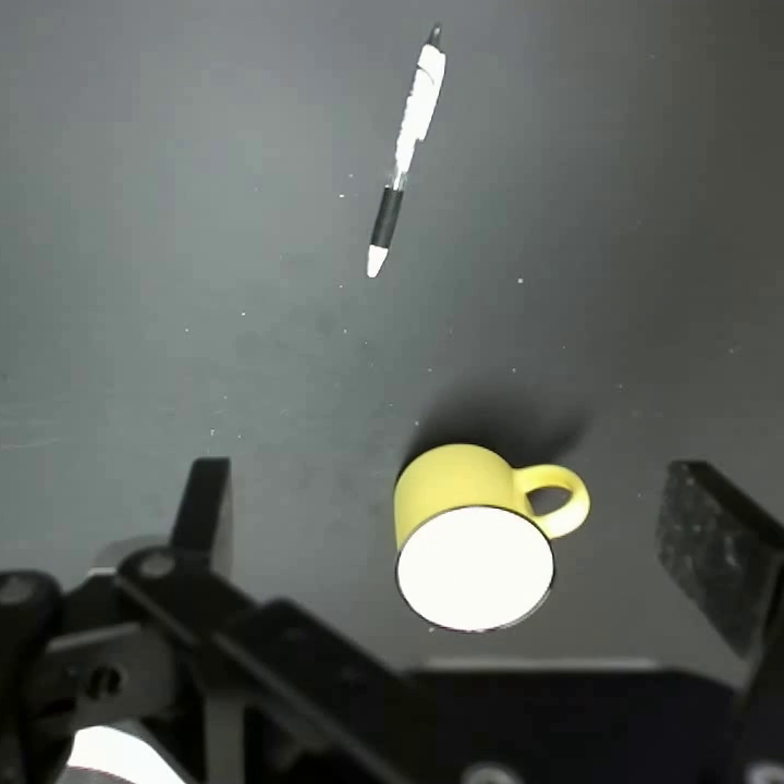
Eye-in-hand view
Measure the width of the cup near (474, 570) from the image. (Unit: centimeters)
9.6 cm
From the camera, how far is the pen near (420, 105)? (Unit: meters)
0.445 m
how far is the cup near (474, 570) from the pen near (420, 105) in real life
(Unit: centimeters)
27.3 cm
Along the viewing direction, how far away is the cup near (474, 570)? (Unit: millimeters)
483 mm
